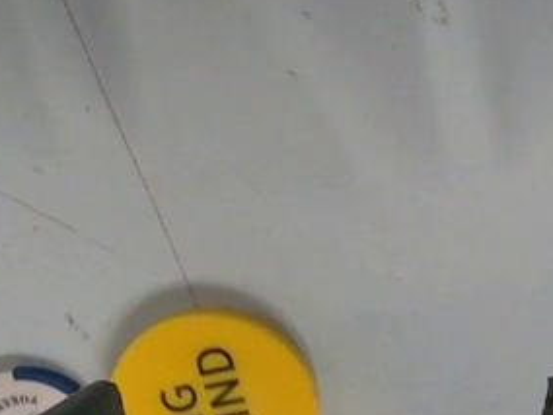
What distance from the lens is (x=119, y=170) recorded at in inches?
7.38

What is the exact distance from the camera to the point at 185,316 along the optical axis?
0.627ft

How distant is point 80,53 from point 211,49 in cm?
2.8

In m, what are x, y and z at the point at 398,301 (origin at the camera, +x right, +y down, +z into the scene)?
(0.027, 0.021, 0.186)

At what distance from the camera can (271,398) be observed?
0.631ft

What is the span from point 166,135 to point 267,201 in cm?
2.6

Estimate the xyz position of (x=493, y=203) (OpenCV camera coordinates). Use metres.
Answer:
(0.047, -0.001, 0.178)

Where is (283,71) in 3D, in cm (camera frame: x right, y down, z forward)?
(0.2, -2.8, 17.7)

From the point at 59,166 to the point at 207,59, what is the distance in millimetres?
41

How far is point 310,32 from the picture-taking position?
0.175 metres

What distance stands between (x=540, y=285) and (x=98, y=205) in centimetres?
9.9

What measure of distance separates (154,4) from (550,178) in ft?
0.292

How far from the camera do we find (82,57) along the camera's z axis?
18.2 centimetres

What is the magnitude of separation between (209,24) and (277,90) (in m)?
0.019

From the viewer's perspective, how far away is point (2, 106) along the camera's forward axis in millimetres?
188

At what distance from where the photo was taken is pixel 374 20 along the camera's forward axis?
0.565 ft

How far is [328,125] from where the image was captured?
0.586 ft

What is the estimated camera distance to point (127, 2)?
178 millimetres
